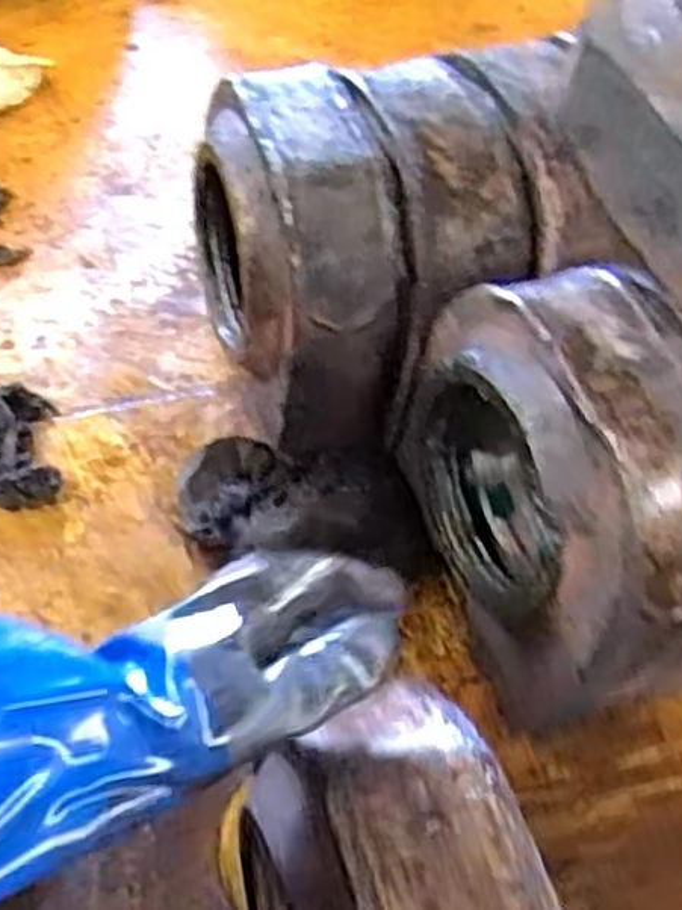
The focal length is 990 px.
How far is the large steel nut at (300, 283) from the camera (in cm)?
89.3
